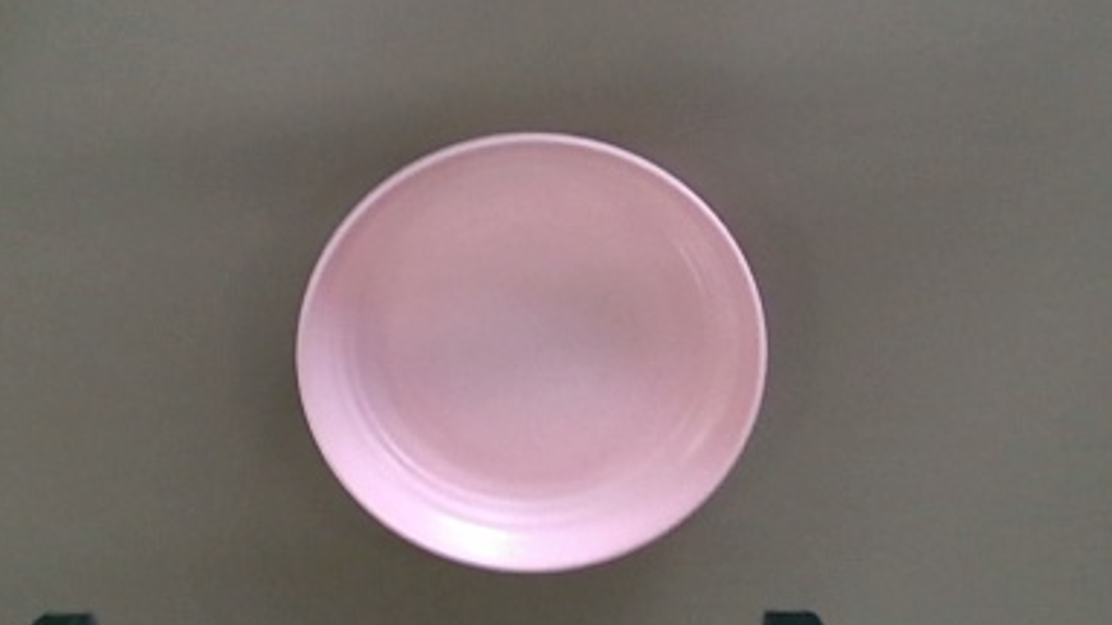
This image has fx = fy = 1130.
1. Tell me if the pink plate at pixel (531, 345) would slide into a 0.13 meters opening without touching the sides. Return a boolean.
false
